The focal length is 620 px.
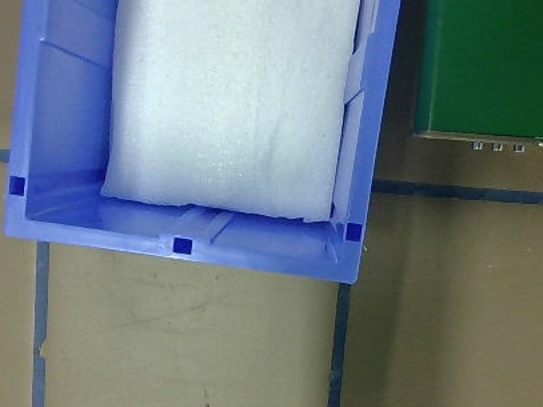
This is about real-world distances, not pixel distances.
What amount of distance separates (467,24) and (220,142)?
18.5 cm

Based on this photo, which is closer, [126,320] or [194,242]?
[194,242]

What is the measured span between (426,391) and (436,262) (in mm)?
107

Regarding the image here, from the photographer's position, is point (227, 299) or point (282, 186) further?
point (227, 299)

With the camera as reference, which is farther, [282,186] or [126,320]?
[126,320]

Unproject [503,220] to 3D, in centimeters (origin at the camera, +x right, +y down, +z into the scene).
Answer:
(18.1, 1.3, 47.2)

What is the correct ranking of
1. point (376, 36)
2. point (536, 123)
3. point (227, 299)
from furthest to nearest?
point (227, 299) > point (536, 123) > point (376, 36)

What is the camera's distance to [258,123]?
0.44m

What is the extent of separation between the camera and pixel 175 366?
1.625 ft

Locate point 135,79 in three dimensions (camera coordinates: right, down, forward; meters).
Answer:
(-0.094, -0.086, 0.440)

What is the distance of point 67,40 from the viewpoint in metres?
0.38

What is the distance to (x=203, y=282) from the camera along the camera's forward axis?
48.7cm

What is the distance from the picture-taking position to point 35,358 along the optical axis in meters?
0.50

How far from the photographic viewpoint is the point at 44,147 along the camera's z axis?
1.196ft

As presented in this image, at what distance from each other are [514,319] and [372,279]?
0.390ft

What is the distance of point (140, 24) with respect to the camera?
0.44 m

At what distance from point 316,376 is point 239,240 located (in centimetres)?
17.6

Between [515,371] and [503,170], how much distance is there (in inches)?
6.46

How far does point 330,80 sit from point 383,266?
0.15 meters

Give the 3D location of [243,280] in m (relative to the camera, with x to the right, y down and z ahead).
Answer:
(-0.022, 0.061, 0.486)

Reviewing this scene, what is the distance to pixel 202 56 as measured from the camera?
43.8cm

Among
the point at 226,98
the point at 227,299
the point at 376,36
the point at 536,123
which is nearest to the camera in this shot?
the point at 376,36

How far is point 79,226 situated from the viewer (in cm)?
35.4
